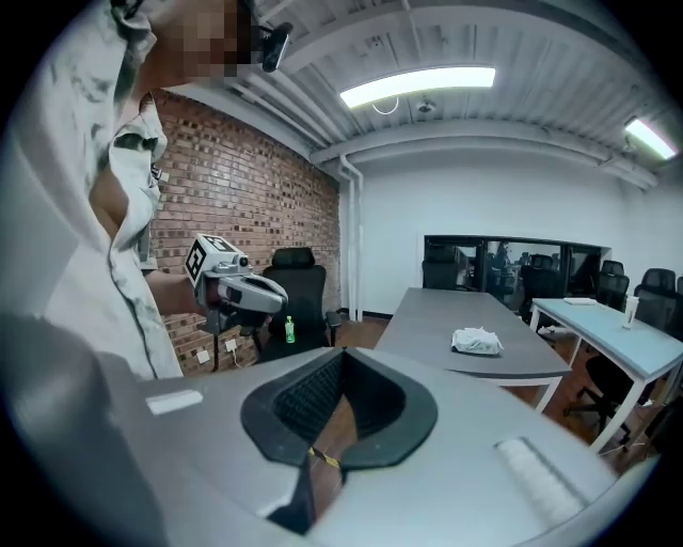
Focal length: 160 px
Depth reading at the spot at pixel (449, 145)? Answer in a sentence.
In this image, the depth of the spot at pixel (449, 145) is roughly 1.36 m.
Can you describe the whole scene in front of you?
I see an office-like room with a brick wall on one side, a white wall at the back and bright lights on the ceiling. There are tables and black office chairs, with a soft white pack on one table and a small green bottle on a chair. A person in a light-coloured top stands on the left with a white handheld device that carries a black-and-white marker.
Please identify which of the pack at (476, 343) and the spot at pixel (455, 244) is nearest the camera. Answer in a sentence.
In the depth comparison of the pack at (476, 343) and the spot at pixel (455, 244), the closer one is the pack at (476, 343).
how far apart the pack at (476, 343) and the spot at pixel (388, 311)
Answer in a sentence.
The vector from the pack at (476, 343) to the spot at pixel (388, 311) has a length of 1.99 m.
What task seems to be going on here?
Unclear; perhaps recording a gripper demonstration
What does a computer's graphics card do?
It produces the images that are shown on the screen.
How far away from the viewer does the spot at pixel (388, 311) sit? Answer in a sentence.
Along the camera's viewing axis, the spot at pixel (388, 311) is 2.40 m out.
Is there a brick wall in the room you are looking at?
Yes, there is.
